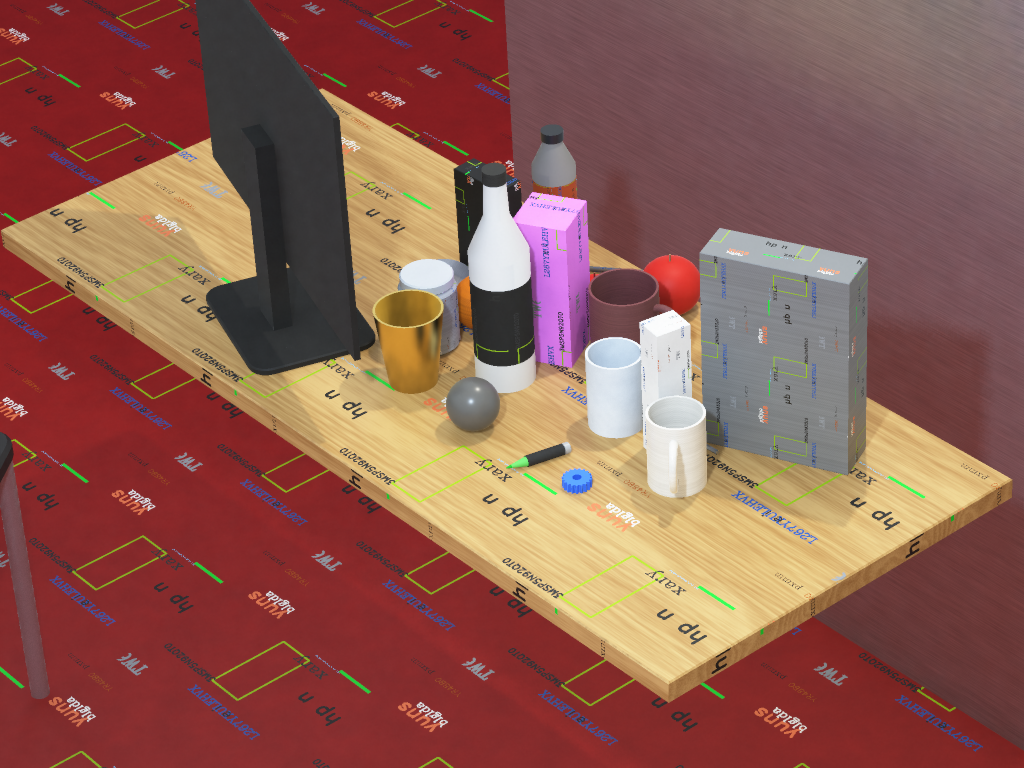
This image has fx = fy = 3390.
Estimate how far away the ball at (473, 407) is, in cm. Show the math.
Real size ≈ 6.4 cm
Opposite edges: (473, 377), (473, 430)
Size in pixels = 430 - 377 = 53 px
Distance = focal length × real size / size in pixels = 3390 × 6.4 / 53 = 409.4 cm
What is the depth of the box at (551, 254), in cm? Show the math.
Real size ≈ 21.7 cm
Opposite edges: (549, 195), (556, 364)
Size in pixels = √((556 - 549)² + (364 - 195)²) = 169 px
Distance = focal length × real size / size in pixels = 3390 × 21.7 / 169 = 435.3 cm
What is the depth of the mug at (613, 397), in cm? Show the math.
Real size ≈ 12.2 cm
Opposite edges: (612, 337), (615, 437)
Size in pixels = √((615 - 612)² + (437 - 337)²) = 100 px
Distance = focal length × real size / size in pixels = 3390 × 12.2 / 100 = 413.6 cm
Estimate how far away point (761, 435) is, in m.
4.067
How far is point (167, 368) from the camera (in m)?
5.741
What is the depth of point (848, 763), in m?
4.816
